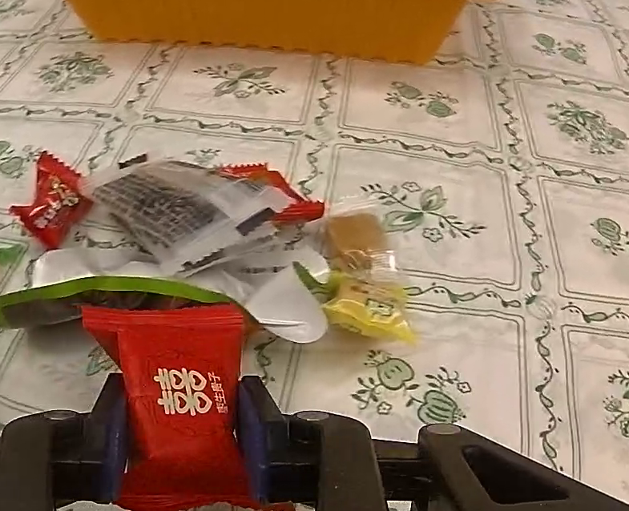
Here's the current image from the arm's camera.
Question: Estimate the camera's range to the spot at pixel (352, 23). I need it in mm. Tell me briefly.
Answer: It's roughly 309 mm from the lens.

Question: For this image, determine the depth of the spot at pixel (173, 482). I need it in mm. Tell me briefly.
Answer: The camera is 115 mm from the spot at pixel (173, 482).

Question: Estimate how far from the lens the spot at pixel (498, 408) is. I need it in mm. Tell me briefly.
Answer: I'd estimate 193 mm.

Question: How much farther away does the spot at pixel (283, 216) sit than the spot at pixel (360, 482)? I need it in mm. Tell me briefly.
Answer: About 126 mm.

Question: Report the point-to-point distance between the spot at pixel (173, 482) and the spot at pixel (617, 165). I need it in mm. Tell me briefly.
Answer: Just about 271 mm.

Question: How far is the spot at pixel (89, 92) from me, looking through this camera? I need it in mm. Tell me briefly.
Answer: Estimated at 309 mm.

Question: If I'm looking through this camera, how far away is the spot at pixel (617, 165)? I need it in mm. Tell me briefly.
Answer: Its depth is about 285 mm.

